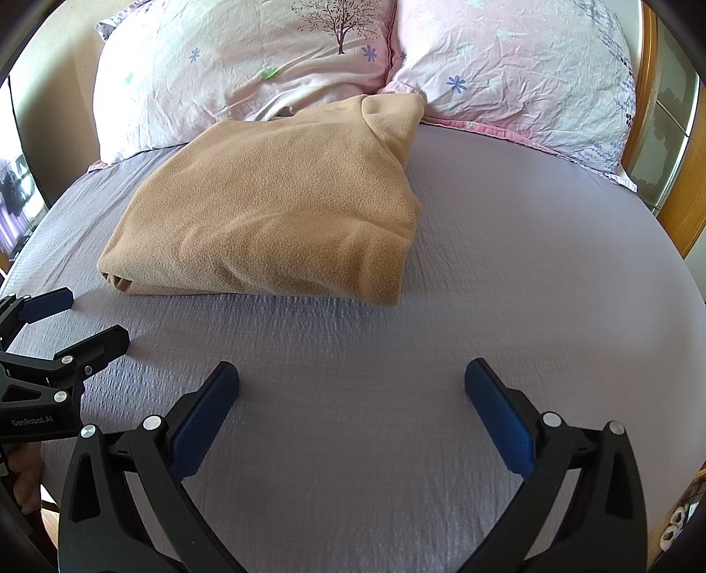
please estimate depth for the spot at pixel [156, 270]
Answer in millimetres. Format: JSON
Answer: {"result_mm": 110}
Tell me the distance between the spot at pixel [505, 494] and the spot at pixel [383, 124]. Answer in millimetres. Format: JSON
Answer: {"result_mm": 220}
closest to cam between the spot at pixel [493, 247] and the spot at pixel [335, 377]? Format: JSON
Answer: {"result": "spot at pixel [335, 377]"}
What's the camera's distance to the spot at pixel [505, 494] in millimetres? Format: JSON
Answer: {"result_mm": 73}
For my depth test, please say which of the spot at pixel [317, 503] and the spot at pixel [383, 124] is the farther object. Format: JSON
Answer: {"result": "spot at pixel [383, 124]"}
